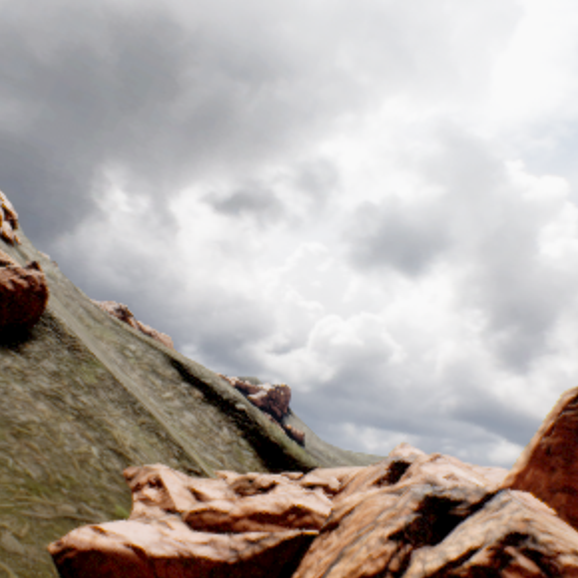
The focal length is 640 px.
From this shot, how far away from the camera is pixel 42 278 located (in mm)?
41699

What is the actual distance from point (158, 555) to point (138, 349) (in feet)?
137

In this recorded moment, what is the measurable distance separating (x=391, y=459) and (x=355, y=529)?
14936 millimetres

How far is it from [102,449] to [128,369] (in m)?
25.9

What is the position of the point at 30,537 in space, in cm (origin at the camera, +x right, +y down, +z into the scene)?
(-958, 913, 2379)

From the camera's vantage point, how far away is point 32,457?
28.4 metres

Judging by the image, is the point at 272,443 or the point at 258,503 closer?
the point at 258,503

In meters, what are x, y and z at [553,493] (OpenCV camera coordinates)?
(8.46, 6.54, 21.08)

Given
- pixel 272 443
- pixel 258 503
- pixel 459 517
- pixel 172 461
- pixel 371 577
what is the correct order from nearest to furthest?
pixel 371 577 → pixel 459 517 → pixel 258 503 → pixel 172 461 → pixel 272 443

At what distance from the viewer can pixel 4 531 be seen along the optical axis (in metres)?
23.2

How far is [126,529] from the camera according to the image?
25414 mm

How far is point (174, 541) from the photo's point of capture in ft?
82.3

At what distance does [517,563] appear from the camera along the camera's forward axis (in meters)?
17.1

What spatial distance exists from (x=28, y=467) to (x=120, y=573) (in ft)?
23.6

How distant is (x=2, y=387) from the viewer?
32377 mm

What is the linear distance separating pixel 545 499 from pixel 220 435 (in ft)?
136

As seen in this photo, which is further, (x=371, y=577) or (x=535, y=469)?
(x=535, y=469)

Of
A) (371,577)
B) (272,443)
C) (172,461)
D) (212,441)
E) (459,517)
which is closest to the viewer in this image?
(371,577)

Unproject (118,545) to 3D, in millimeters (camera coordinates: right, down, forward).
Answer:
(-6343, 9425, 23899)

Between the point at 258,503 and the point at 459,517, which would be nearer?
the point at 459,517

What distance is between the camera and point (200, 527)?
28082 mm

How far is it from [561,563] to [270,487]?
1637 centimetres

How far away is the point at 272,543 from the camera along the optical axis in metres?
24.6
